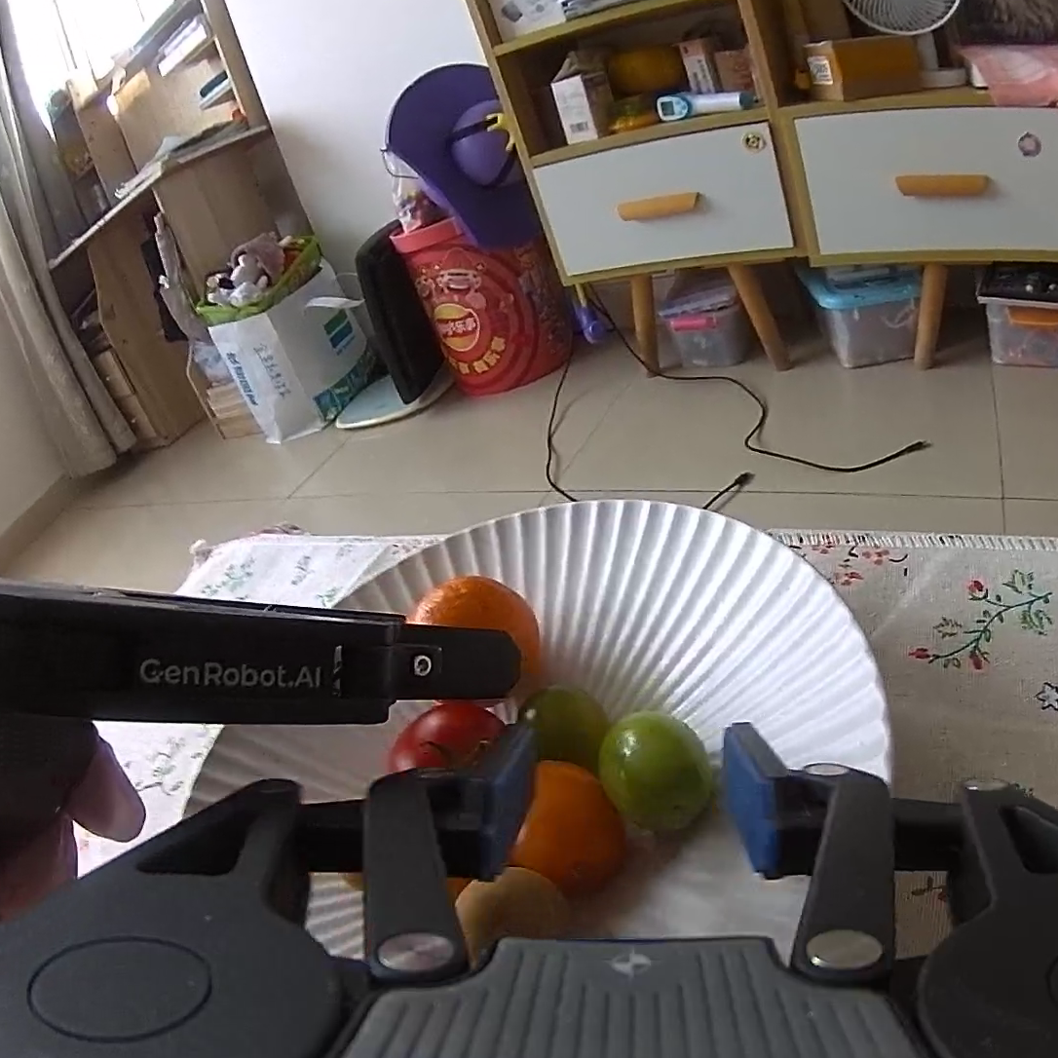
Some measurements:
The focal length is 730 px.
- Width of the green fruit at column 659, row 777 please.
Options: 2.1 inches | 1.0 inches
- 1.0 inches
- Seen from the camera, which is farther off, the red tomato at column 447, row 734 or the green fruit at column 659, row 777?
Options: the green fruit | the red tomato
- the red tomato
